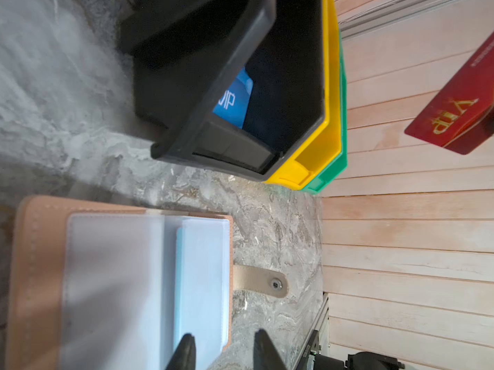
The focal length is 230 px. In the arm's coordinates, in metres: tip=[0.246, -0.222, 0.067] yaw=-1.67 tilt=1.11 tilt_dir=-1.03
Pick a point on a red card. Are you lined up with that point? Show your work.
Red card: at (456, 114)
Spot straight below the gripper: (146, 324)
Offset right in the image ≈ 0.152 m
Offset up in the image ≈ 0.127 m
Image right, in the arm's axes = (cos(yaw), sin(yaw)) = (cos(-1.67), sin(-1.67)) = (-0.099, -0.995)
Image up, in the arm's axes = (-sin(yaw), cos(yaw)) = (0.995, -0.099)
Move = offset right · image right + offset up · image up = 0.152 · (-0.099, -0.995) + 0.127 · (0.995, -0.099) = (0.111, -0.164) m
New position = tip + move = (0.246, -0.222) + (0.111, -0.164) = (0.357, -0.386) m
Length of the move = √(0.111² + (-0.164)²) = 0.198 m
Lined up (within 0.02 m)? 0.198 ≥ 0.02, so no
